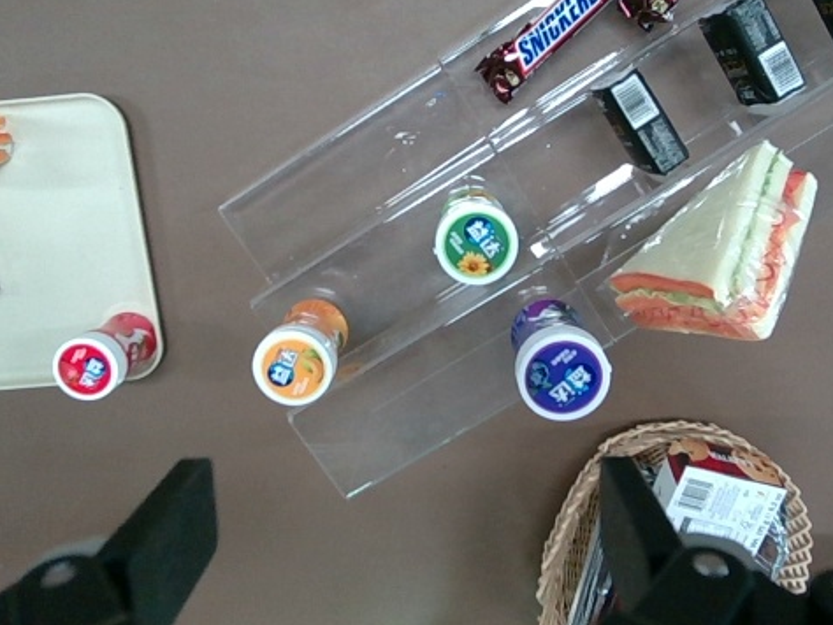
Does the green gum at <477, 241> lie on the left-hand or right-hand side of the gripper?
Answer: right
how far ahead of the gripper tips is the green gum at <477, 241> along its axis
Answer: Estimated 29.5 centimeters.
